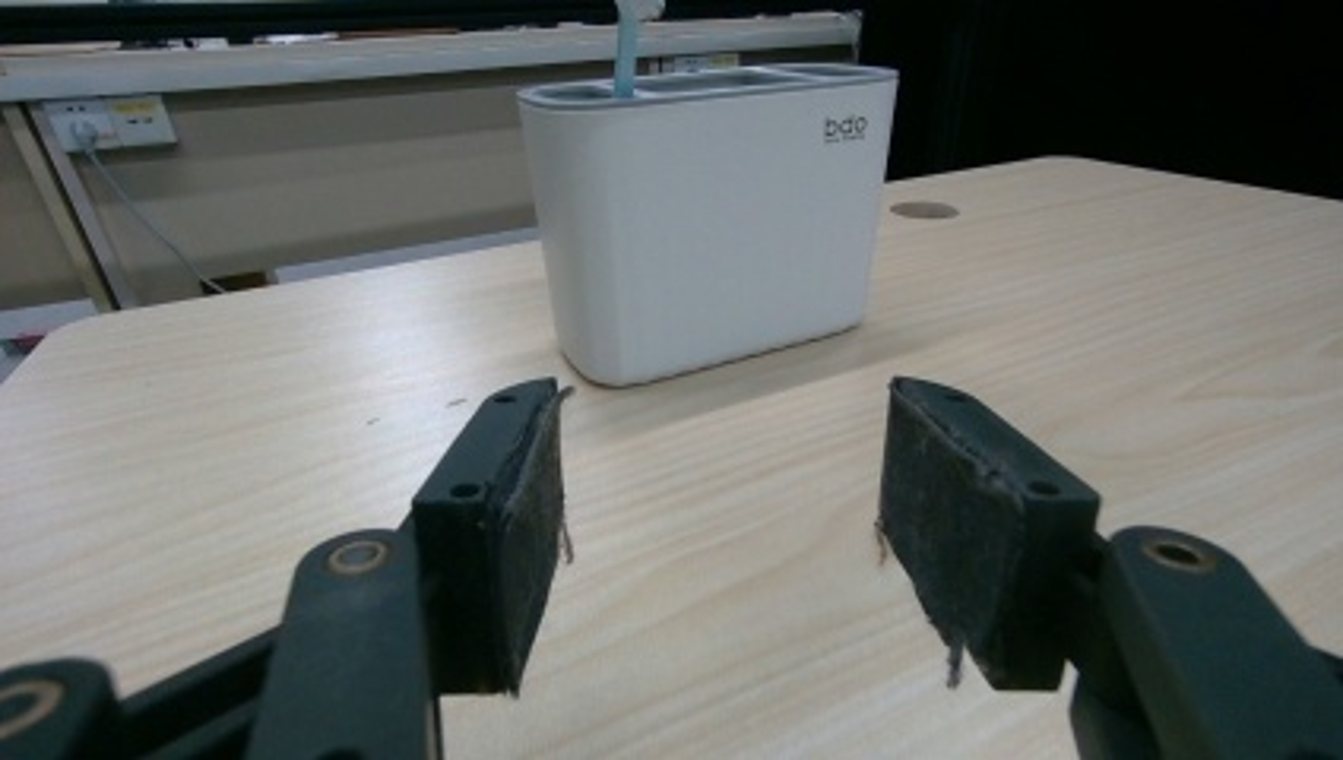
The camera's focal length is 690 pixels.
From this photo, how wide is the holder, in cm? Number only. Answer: 14.2
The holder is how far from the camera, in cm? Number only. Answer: 26.5
